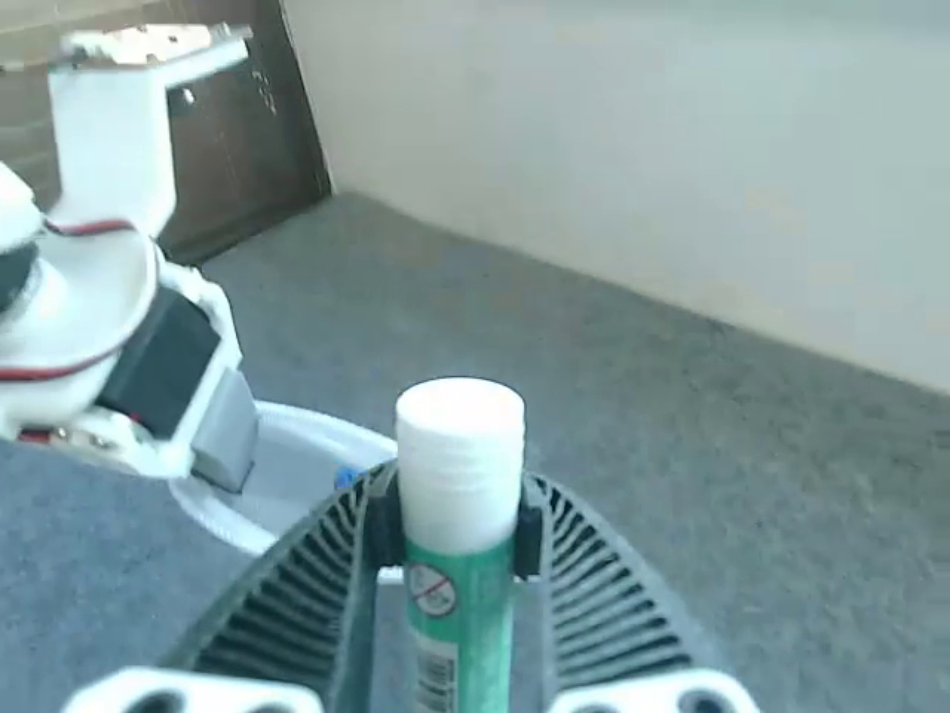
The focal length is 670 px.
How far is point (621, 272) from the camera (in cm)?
55.5
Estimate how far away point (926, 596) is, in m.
0.332
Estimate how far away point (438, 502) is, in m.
0.112
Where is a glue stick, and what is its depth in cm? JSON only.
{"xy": [460, 427], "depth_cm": 10.7}
